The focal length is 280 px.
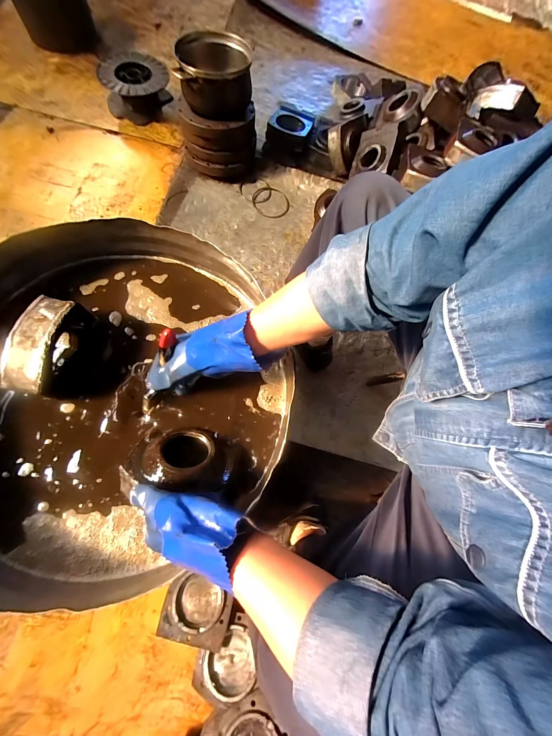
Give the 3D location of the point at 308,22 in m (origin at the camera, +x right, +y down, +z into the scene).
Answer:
(0.146, -1.553, 1.279)

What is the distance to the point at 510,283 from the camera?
0.639 feet

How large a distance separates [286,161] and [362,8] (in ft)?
3.559

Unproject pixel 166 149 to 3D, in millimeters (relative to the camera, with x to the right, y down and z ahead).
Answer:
(-405, -811, 1056)

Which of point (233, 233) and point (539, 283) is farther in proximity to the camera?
point (233, 233)

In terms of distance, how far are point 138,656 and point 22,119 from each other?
177.9 centimetres

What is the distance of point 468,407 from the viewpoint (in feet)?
0.807

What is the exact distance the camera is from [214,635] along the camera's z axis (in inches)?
25.35

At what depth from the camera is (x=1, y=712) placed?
613 mm

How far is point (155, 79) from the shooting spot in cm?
107.0

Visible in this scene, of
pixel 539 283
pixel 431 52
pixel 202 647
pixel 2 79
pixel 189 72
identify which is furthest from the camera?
pixel 431 52

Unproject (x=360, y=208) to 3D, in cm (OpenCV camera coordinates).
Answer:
(13.4, -25.3, 45.2)

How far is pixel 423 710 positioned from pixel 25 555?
1.713ft

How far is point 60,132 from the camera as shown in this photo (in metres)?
1.074

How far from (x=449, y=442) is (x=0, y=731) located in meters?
1.084

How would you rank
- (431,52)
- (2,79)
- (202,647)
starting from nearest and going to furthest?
(202,647) < (2,79) < (431,52)

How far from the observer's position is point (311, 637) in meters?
0.242

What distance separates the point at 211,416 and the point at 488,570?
0.410 m

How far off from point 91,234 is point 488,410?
2.123ft

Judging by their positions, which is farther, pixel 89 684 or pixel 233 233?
pixel 233 233

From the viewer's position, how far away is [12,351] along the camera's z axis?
43.2 cm

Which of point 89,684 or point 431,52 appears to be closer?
point 89,684

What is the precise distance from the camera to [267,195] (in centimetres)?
102.8
